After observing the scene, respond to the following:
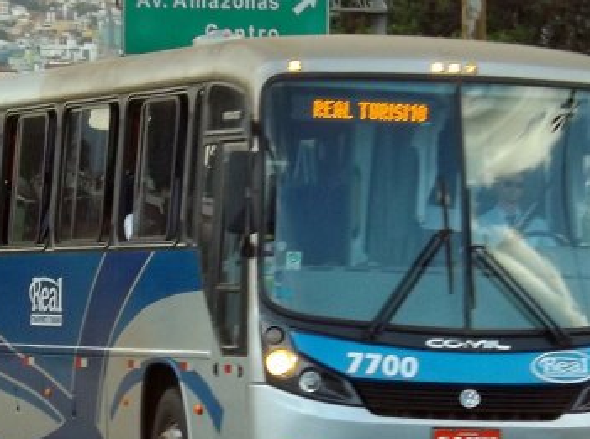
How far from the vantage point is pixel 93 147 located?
18.4 m

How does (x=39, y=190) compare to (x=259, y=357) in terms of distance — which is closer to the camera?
(x=259, y=357)

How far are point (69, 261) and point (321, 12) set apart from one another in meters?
14.6

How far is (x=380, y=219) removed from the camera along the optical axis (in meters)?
15.6

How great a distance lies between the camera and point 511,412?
15.5 meters

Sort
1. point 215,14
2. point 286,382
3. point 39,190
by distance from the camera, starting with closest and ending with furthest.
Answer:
point 286,382
point 39,190
point 215,14

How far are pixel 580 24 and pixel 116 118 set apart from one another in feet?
165

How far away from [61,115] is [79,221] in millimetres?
885

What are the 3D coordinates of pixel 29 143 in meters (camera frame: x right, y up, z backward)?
(-1.82, 0.52, -19.50)

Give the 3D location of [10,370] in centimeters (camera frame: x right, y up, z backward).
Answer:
(-194, -103, -1941)

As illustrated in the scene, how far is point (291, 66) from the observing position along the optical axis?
15.9 m

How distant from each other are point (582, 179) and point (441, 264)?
3.66 feet

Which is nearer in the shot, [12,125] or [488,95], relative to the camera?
[488,95]

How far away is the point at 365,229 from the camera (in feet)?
51.2

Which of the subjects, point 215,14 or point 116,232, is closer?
point 116,232

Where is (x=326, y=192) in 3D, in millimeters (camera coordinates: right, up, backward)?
(175, 148, -15670)

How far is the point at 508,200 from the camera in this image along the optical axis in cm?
1587

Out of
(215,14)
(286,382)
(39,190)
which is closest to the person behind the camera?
(286,382)

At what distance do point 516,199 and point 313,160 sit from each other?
3.81 ft

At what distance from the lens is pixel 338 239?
15.6 m

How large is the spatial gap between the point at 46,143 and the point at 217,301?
3571 mm

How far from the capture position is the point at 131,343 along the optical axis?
17.4 m

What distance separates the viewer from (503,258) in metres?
15.7
